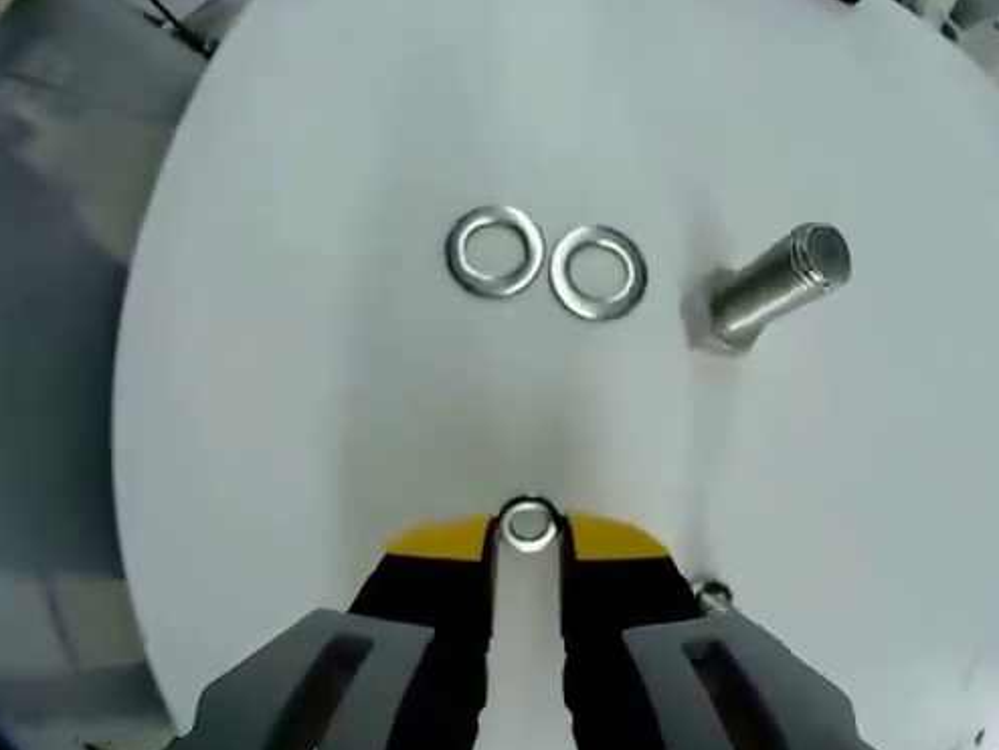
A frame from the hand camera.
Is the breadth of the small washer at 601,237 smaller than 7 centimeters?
Yes
